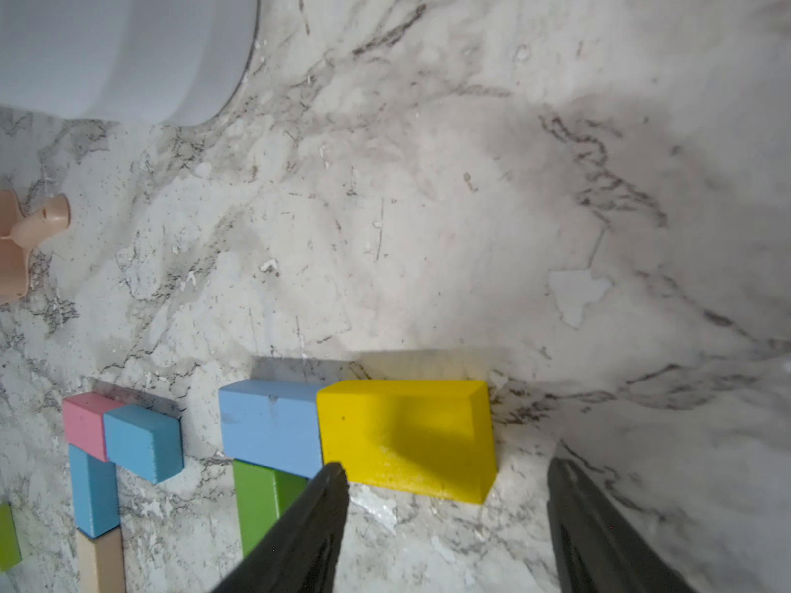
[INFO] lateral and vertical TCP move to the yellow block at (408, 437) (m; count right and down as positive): -0.010, -0.006
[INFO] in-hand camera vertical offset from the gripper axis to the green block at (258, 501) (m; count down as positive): 0.047
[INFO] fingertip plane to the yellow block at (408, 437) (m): 0.010
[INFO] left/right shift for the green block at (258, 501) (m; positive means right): -0.077
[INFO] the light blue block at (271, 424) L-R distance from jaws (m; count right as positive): -0.068
